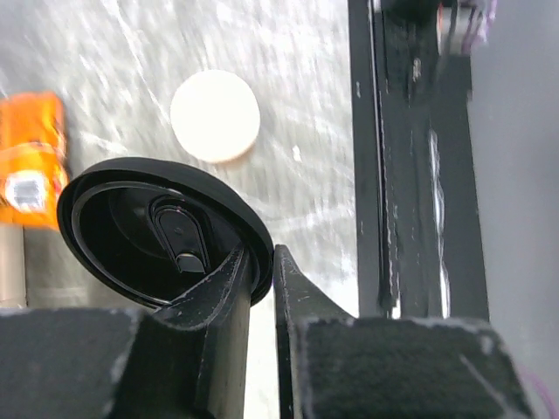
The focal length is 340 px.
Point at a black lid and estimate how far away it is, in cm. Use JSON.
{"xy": [150, 226], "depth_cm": 15.7}
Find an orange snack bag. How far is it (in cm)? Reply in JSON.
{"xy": [33, 178], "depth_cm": 36.9}
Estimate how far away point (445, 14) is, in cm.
46.2
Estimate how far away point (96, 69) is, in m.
0.453
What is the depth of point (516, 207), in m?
0.429
